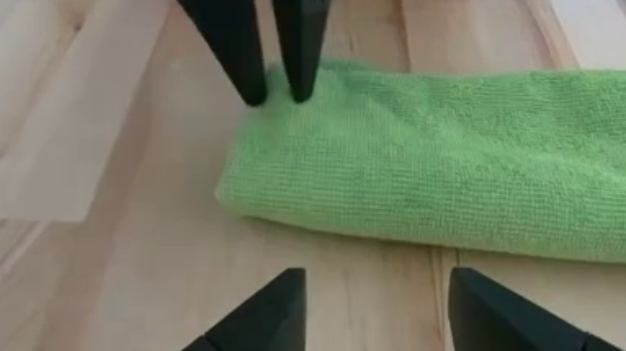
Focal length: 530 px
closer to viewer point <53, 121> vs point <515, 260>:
point <515, 260>
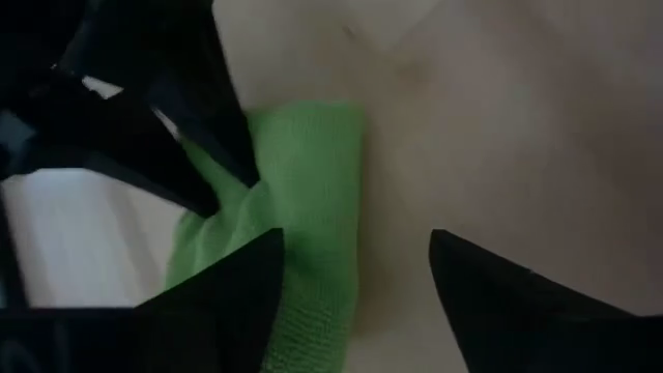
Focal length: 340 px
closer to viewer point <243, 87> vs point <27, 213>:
point <243, 87>
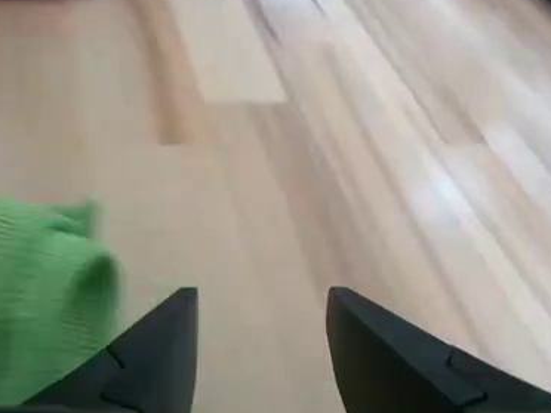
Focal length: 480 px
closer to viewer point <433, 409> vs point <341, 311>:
point <433, 409>
